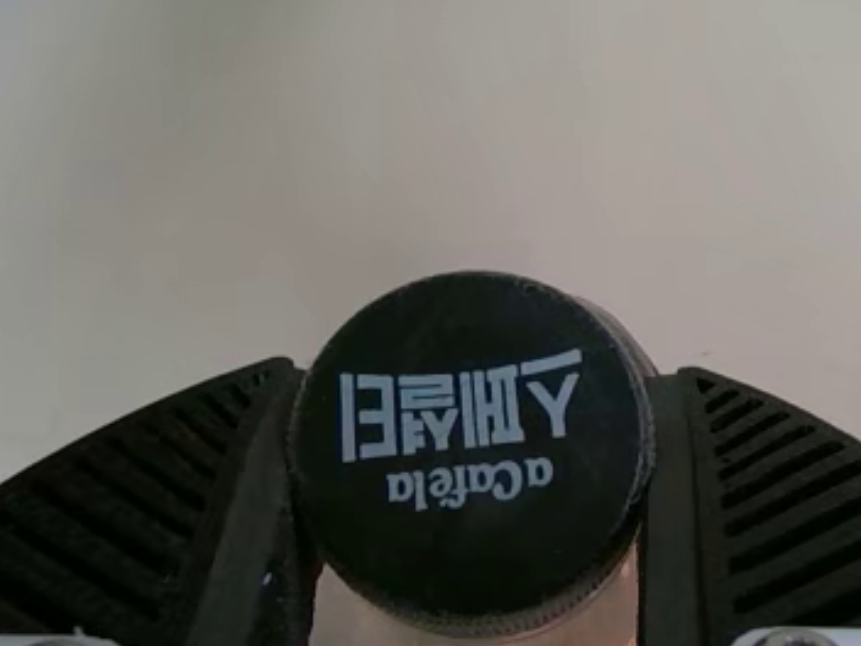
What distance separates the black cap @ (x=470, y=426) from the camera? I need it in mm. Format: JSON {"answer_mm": 104}
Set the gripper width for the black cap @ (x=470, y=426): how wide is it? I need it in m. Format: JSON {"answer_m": 0.039}
